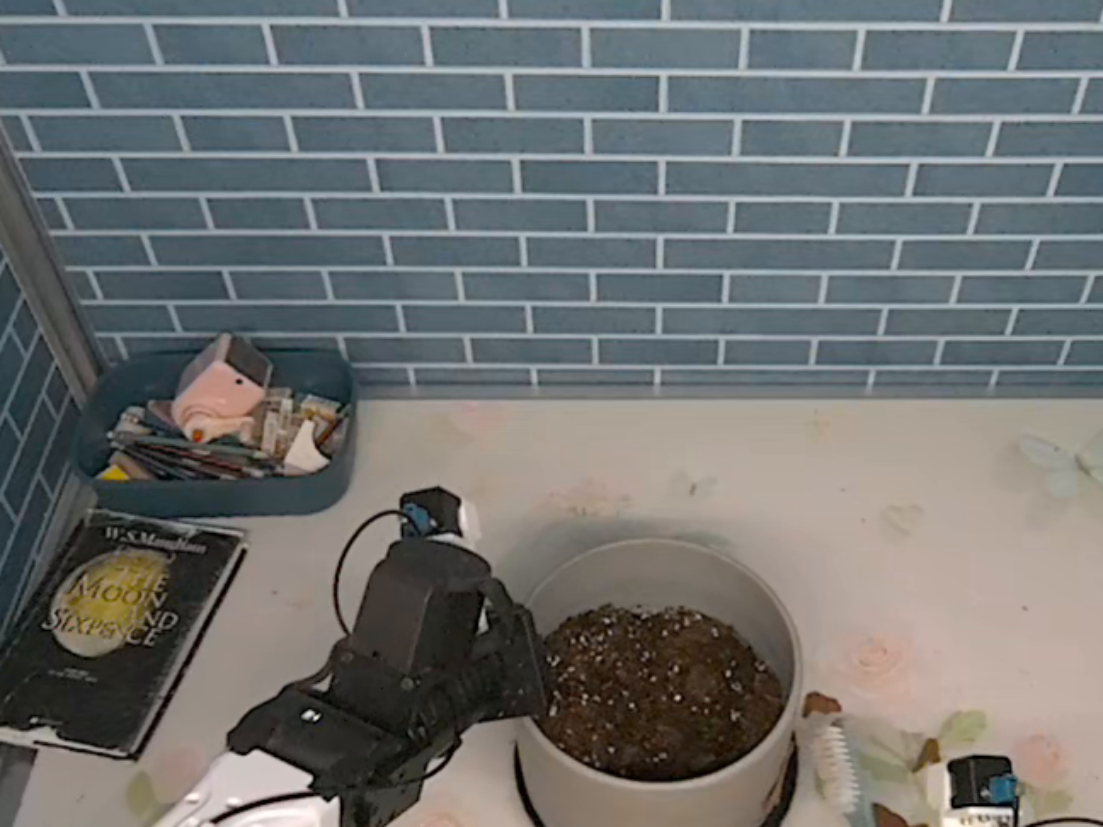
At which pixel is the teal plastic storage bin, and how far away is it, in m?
(160, 436), 1.164 m
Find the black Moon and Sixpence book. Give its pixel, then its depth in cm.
(97, 655), 102.6 cm
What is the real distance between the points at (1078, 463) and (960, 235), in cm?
24.7
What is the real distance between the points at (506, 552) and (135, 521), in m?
0.33
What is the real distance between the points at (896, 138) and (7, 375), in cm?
80.2
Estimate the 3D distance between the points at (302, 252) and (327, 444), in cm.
17.5
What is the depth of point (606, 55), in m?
0.99
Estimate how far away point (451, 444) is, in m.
1.21
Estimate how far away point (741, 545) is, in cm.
111.3
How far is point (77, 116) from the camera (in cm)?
103.1
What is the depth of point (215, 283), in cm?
116.5
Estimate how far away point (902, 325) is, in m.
1.21
